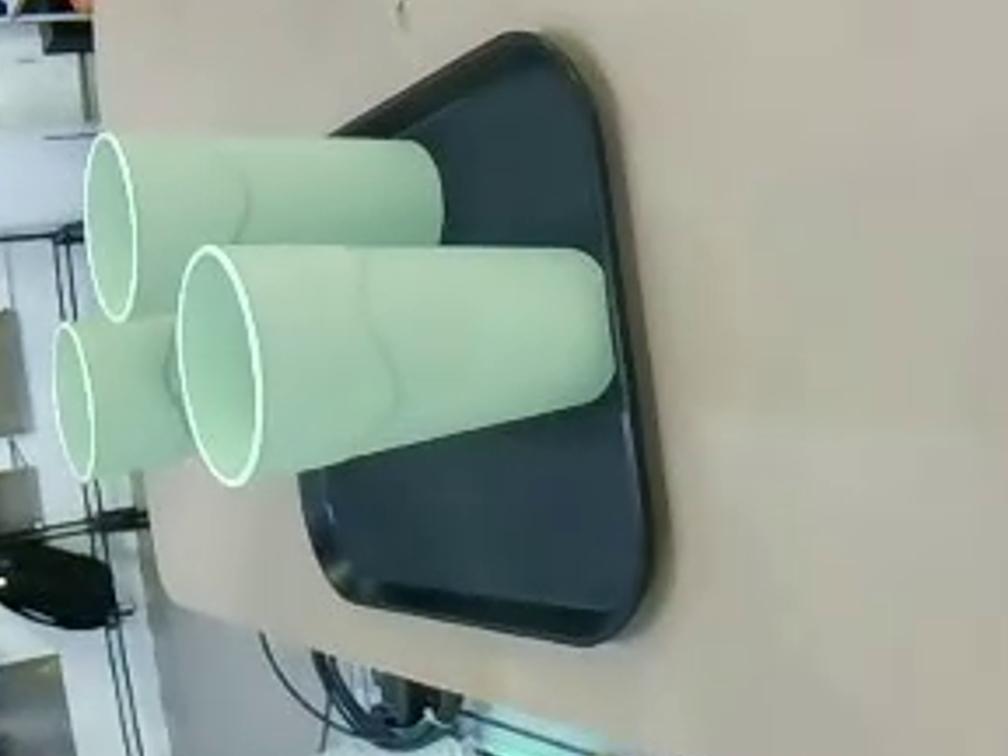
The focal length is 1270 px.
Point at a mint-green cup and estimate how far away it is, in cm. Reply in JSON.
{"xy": [327, 351], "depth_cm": 42.2}
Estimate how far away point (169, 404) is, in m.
0.65
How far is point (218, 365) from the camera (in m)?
0.48
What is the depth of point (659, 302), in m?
0.48
